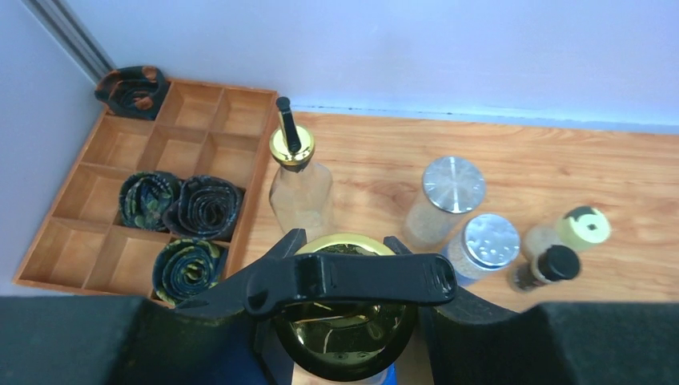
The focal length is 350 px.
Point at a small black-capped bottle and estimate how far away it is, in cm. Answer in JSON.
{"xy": [552, 268], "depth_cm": 38.9}
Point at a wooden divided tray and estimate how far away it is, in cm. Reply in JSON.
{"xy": [66, 268], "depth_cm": 47.3}
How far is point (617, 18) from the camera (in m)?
0.44
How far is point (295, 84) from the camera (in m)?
0.57
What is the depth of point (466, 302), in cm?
7.5
